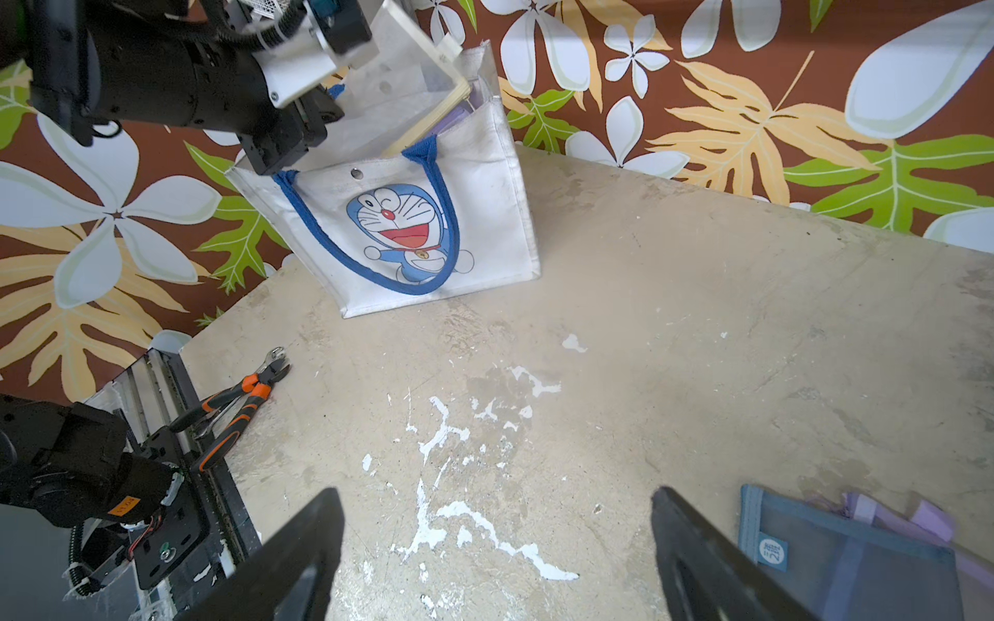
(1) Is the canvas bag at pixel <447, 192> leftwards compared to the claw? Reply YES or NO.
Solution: YES
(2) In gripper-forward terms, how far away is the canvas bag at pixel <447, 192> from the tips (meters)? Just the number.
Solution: 0.315
